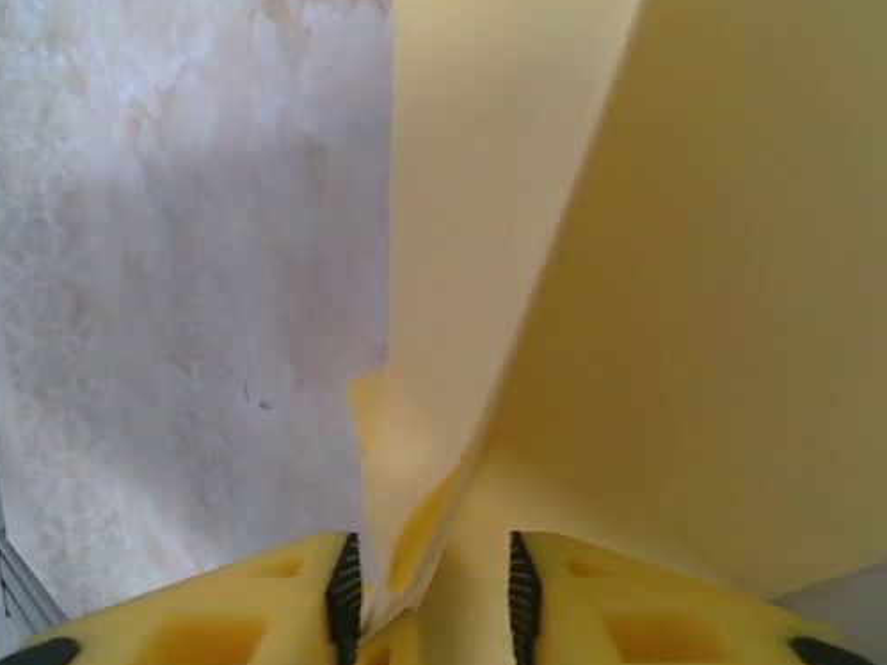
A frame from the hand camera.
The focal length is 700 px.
Query: sideways move needed to align with the paper at pixel (690, 226)? A rough figure will do.
Result: right 34 mm
Query: How much up or down, in tool terms, separates the jaws' aim from the paper at pixel (690, 226)? A rough figure will do.
Result: up 41 mm
Query: Project the fingertip-to-paper at pixel (690, 226) vector onto the approach axis: how long is it? A rough figure will do.
Result: 20 mm
